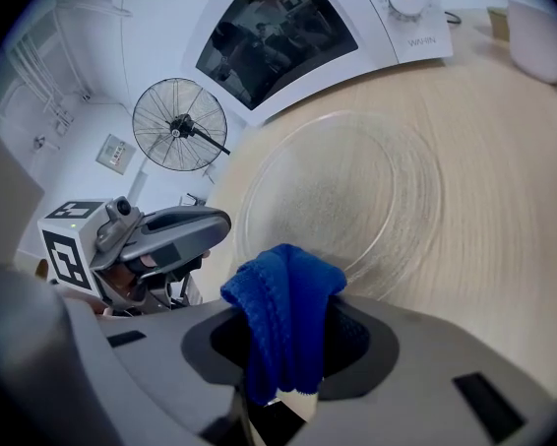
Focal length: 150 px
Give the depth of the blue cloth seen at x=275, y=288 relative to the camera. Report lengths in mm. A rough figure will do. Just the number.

79

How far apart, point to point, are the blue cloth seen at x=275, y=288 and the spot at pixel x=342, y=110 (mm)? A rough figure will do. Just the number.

232

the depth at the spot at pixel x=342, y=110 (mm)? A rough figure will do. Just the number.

168

